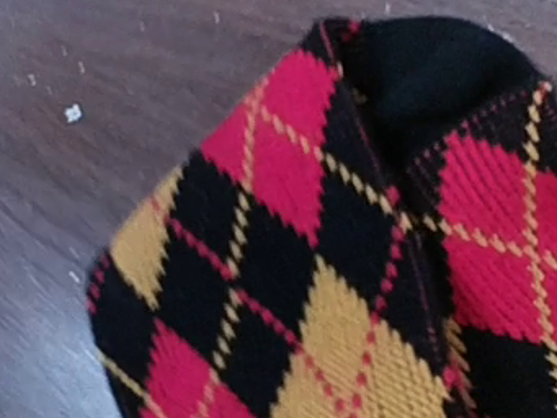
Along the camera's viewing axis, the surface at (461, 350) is 9.6 centimeters out.
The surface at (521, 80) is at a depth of 10.5 centimeters.
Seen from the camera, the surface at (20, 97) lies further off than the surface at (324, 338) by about 6.4 centimeters.
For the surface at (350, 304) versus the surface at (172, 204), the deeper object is the surface at (172, 204).
